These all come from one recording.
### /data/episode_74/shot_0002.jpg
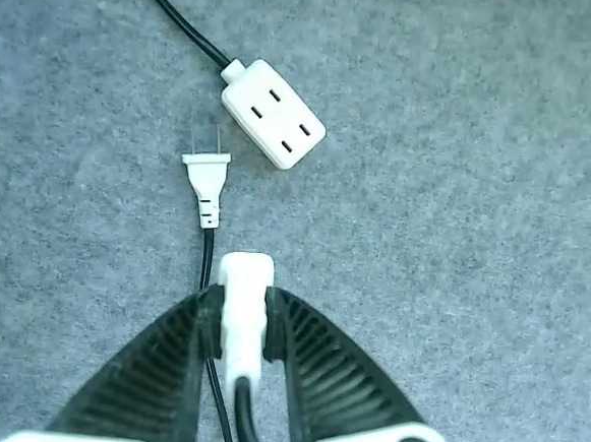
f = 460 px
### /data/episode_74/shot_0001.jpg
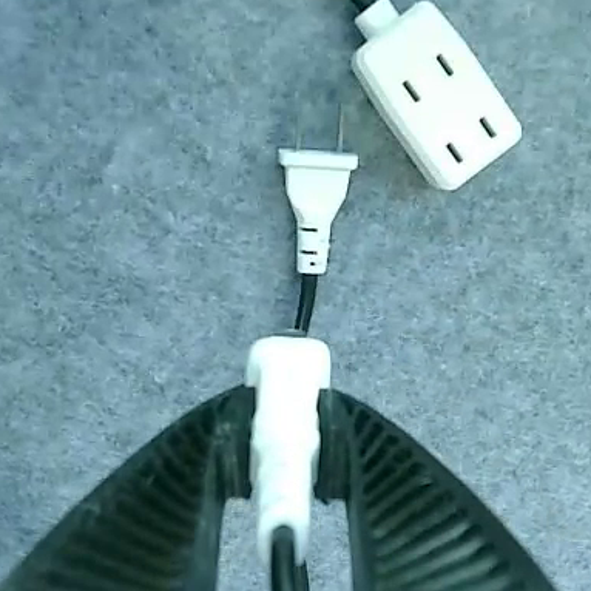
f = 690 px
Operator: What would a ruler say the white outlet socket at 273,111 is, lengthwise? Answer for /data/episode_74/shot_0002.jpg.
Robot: 2 inches
